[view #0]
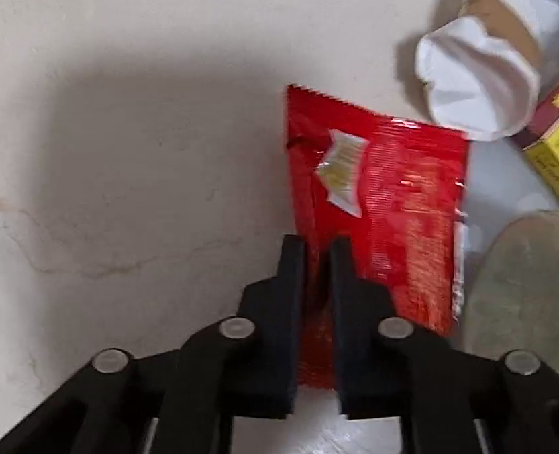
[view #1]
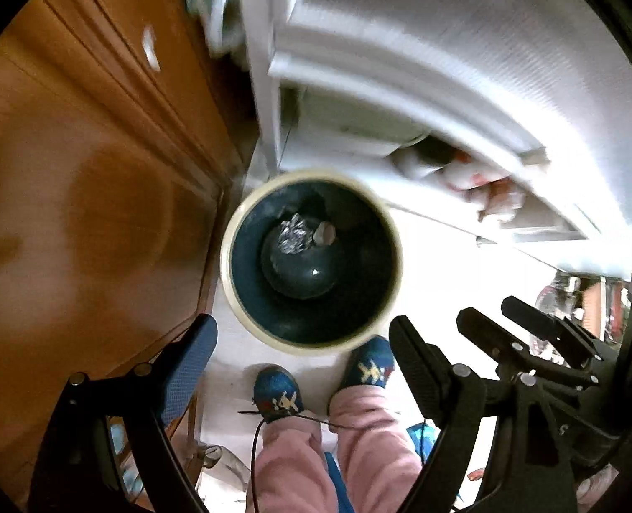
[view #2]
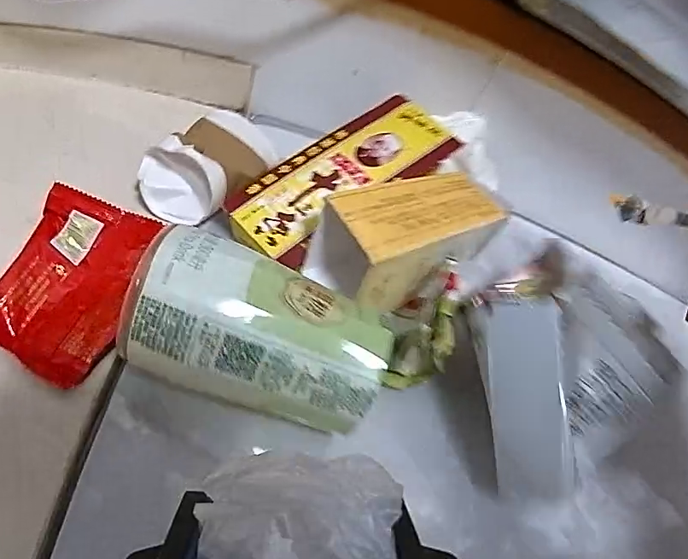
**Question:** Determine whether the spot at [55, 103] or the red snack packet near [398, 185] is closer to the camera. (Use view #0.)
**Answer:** the red snack packet near [398, 185]

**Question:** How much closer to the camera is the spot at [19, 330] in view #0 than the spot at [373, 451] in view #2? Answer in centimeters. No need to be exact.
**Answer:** 10 cm

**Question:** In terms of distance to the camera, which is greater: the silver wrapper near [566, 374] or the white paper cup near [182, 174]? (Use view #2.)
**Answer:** the white paper cup

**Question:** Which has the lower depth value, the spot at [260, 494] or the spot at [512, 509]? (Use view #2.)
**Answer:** the spot at [260, 494]

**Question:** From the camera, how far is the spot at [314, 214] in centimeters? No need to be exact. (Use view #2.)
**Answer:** 29 cm

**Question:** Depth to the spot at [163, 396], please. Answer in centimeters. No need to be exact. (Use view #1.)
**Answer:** 6 cm

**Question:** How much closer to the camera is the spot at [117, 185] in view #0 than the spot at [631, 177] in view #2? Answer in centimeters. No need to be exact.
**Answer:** 21 cm

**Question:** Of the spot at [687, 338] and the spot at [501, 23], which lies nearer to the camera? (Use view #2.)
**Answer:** the spot at [501, 23]

